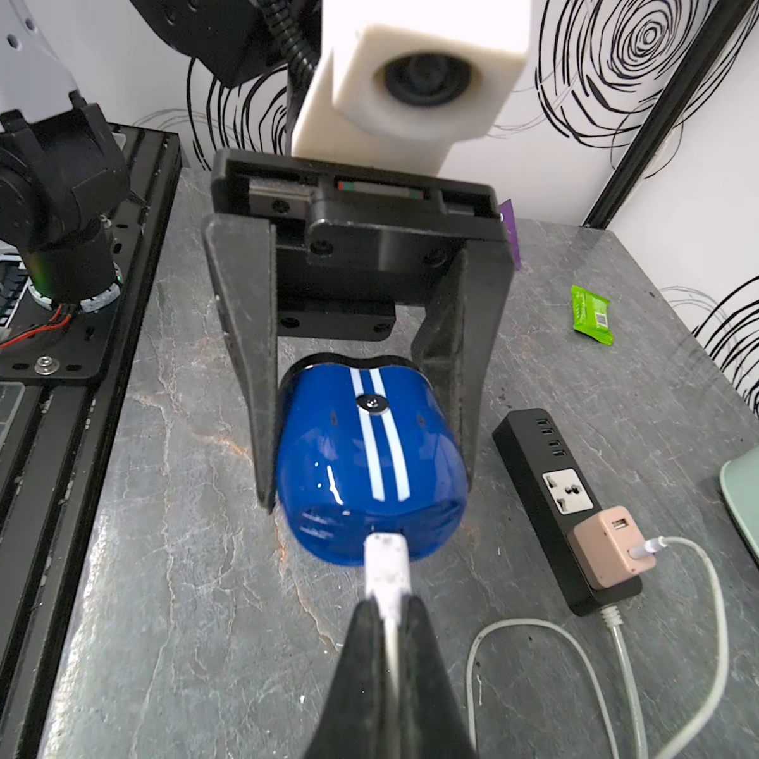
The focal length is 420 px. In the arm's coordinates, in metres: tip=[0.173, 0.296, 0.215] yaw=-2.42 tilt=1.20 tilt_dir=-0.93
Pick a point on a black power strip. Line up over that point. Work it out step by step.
Black power strip: pixel (532, 446)
Going straight down, the gripper lands at: (311, 720)
Gap right in the image ≈ 0.169 m
Gap up in the image ≈ 0.184 m
Image right, in the arm's axes = (cos(yaw), sin(yaw)) = (cos(-2.42), sin(-2.42)) = (-0.751, -0.661)
Image up, in the arm's axes = (-sin(yaw), cos(yaw)) = (0.661, -0.751)
Move = gap right × image right + gap up × image up = 0.169 × (-0.751, -0.661) + 0.184 × (0.661, -0.751) = (-0.005, -0.250) m
Goal = tip + move = (0.173, 0.296) + (-0.005, -0.250) = (0.168, 0.046) m
Length of the move = √((-0.005)² + (-0.250)²) = 0.250 m
Lined up before moving (within 0.02 m)? 0.250 ≥ 0.02, so no
